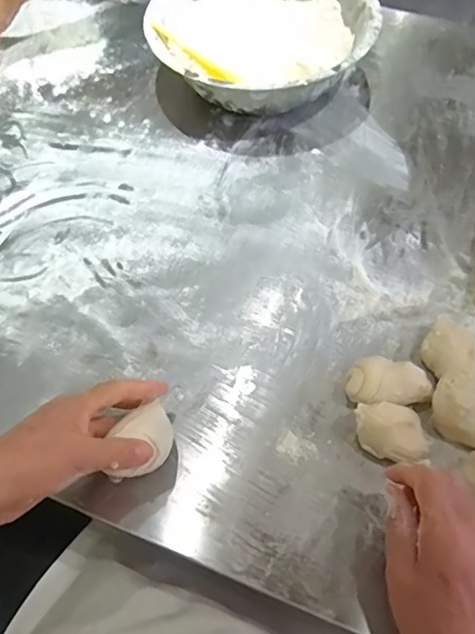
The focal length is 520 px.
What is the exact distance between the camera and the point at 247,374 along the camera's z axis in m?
0.496

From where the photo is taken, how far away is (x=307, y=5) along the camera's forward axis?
2.413ft

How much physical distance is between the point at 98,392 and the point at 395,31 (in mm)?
675

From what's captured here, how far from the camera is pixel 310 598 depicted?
0.402 meters

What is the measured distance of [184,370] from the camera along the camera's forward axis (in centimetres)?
50.4

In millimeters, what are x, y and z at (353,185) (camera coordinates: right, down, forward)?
(137, -154, 616)

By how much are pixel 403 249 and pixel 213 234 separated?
0.687 feet

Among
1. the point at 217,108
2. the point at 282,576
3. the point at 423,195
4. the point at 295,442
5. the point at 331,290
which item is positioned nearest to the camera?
the point at 282,576

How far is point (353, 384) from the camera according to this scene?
0.461 metres

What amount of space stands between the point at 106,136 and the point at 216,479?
459 millimetres

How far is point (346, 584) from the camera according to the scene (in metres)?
0.406

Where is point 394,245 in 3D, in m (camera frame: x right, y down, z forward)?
(0.172, -0.078, 0.571)

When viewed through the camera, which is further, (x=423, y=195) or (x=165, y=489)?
(x=423, y=195)

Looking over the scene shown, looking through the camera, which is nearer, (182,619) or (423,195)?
(182,619)

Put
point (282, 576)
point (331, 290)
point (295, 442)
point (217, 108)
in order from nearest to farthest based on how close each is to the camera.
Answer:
point (282, 576) → point (295, 442) → point (331, 290) → point (217, 108)

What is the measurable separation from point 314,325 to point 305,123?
0.985 ft

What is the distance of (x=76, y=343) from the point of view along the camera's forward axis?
0.525m

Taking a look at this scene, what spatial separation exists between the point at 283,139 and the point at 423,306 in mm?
282

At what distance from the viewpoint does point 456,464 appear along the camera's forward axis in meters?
0.443

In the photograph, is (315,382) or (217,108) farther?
(217,108)

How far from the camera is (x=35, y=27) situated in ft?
2.648

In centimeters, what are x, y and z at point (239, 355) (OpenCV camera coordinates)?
(0.2, 3.8, 50.7)

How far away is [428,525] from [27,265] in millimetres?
475
